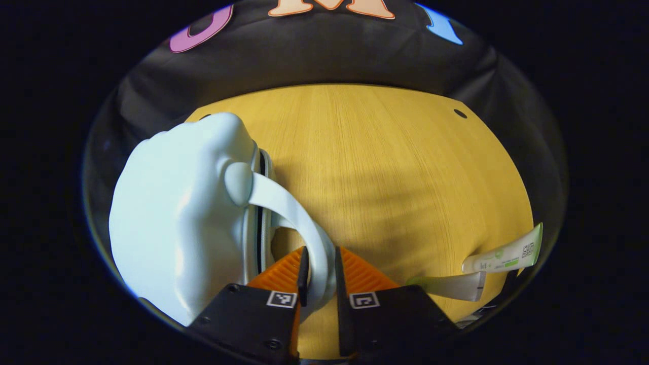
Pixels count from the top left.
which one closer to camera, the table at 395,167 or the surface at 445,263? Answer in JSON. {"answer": "surface at 445,263"}
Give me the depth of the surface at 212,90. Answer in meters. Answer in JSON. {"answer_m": 0.382}
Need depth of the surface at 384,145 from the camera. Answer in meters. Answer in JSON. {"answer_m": 0.286}
